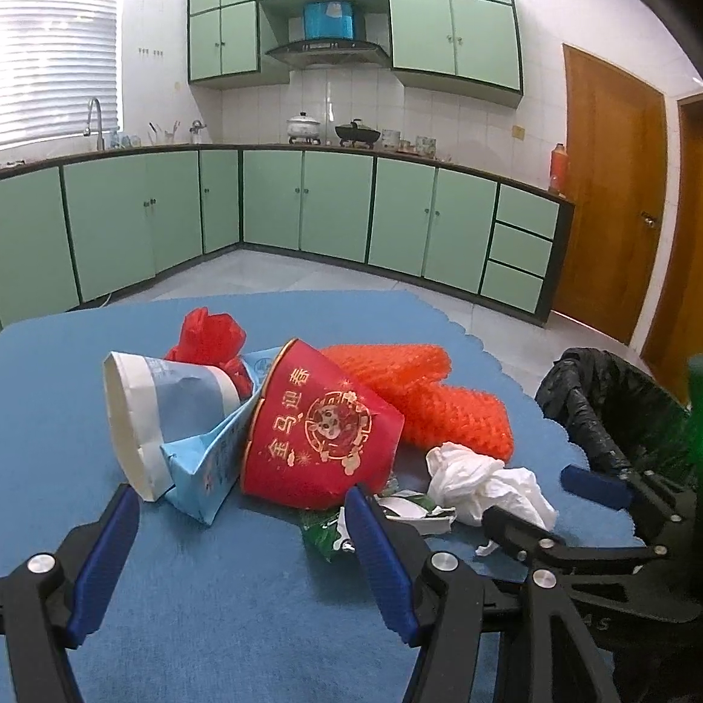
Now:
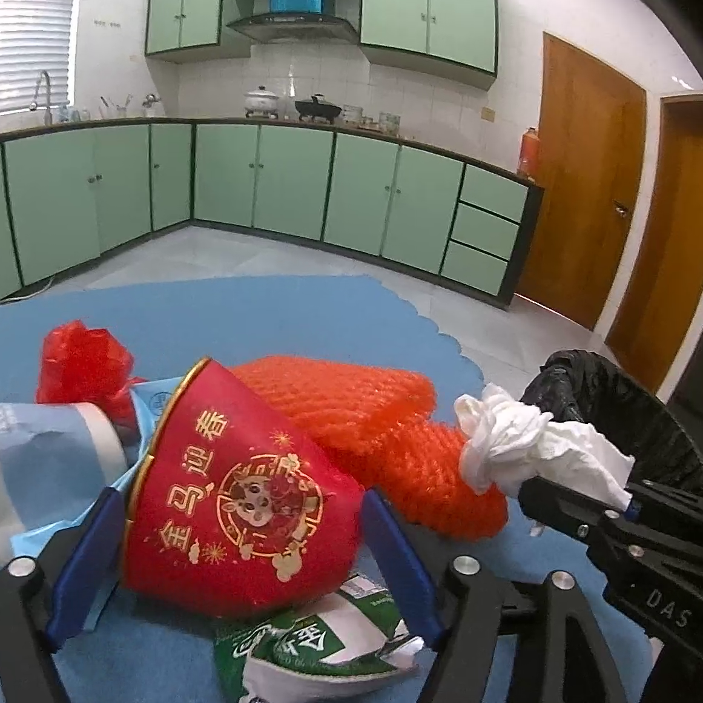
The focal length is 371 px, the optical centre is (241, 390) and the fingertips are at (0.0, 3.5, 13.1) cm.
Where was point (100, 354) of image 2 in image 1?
[224, 330]
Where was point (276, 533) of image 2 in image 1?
[343, 442]
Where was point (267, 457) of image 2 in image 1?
[335, 393]
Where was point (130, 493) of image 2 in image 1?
[250, 422]
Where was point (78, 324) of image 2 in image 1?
[206, 310]
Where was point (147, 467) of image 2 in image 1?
[260, 405]
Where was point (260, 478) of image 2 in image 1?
[331, 406]
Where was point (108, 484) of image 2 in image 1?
[226, 416]
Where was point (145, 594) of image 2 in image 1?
[254, 493]
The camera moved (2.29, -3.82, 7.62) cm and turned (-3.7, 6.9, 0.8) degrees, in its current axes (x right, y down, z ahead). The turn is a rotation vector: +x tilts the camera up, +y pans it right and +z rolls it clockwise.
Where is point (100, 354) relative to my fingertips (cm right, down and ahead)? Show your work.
Match in image 1: (224, 330)
Lens distortion: too large to triangulate
Estimated depth ≈ 15.2 cm
Right of the camera ≈ -6.1 cm
Down from the camera ≈ -1.6 cm
From the fingertips = (right, down, depth) - fingertips = (-6.1, -1.6, 15.2) - (0.0, 3.5, 13.1) = (-6.1, -5.1, 2.1) cm
If I closed now, would that point be between the fingertips? no
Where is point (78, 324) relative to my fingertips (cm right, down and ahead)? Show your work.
Match in image 1: (206, 310)
Lens distortion: too large to triangulate
Estimated depth ≈ 15.0 cm
Right of the camera ≈ -7.2 cm
Down from the camera ≈ -2.9 cm
From the fingertips = (right, down, depth) - fingertips = (-7.2, -2.9, 15.0) - (0.0, 3.5, 13.1) = (-7.2, -6.4, 1.9) cm
If I closed now, would that point be between the fingertips? no
